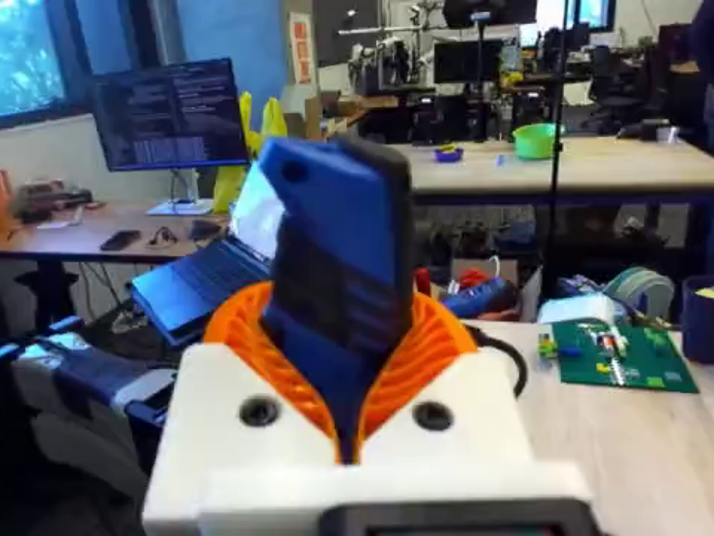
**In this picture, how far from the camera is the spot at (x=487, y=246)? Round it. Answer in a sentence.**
The distance between the lens and the spot at (x=487, y=246) is 2.9 meters.

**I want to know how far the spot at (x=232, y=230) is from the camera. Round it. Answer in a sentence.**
From where the picture was taken, the spot at (x=232, y=230) is about 1.3 meters away.

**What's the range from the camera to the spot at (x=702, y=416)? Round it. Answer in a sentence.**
In camera coordinates, the spot at (x=702, y=416) has a depth of 0.7 meters.

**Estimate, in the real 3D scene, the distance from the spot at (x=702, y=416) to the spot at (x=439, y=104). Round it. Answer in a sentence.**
The real-world distance between the spot at (x=702, y=416) and the spot at (x=439, y=104) is approximately 2.4 meters.

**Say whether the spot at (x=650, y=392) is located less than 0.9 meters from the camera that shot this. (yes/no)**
yes

